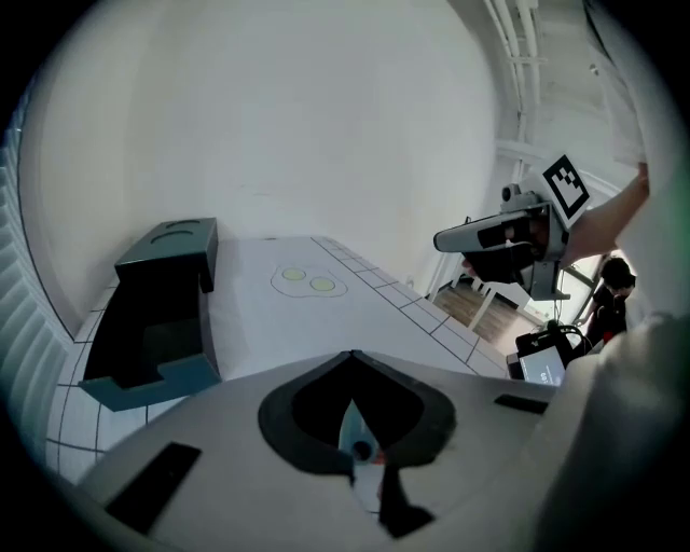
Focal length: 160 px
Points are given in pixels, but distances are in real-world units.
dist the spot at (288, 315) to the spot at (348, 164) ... 516 mm
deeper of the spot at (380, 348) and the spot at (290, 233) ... The spot at (290, 233)
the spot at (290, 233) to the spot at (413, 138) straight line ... 694 mm
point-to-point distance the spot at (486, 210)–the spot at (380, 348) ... 2769 mm
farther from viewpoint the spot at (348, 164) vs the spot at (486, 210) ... The spot at (486, 210)
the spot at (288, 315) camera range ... 213 mm
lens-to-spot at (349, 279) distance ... 336 mm
